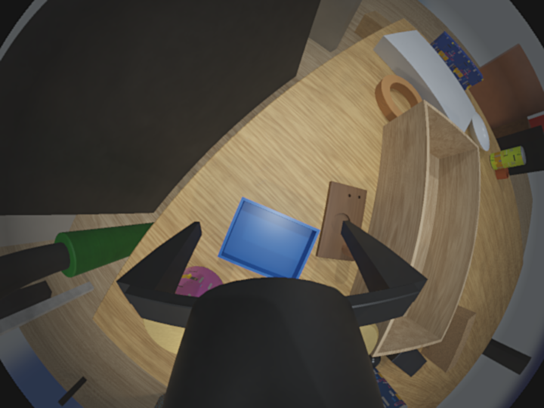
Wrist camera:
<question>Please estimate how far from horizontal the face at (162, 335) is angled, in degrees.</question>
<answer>0</answer>
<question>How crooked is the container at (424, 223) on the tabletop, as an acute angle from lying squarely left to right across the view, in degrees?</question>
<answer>76</answer>
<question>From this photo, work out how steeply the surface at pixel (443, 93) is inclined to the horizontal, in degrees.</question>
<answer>0</answer>
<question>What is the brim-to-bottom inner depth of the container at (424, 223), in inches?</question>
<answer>4.0</answer>
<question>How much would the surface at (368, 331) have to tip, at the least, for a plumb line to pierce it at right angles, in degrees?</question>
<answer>0</answer>
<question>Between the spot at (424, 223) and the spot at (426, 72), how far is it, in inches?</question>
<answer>12.2</answer>
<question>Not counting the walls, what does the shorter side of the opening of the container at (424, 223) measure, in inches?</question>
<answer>5.8</answer>
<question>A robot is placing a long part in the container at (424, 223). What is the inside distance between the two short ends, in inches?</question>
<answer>12.6</answer>
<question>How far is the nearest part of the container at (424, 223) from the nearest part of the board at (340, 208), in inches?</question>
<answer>0.6</answer>
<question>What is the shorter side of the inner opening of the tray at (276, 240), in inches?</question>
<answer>2.9</answer>
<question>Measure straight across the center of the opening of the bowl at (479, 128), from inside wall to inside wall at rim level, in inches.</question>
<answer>4.4</answer>
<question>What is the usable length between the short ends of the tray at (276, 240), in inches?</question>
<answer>3.9</answer>
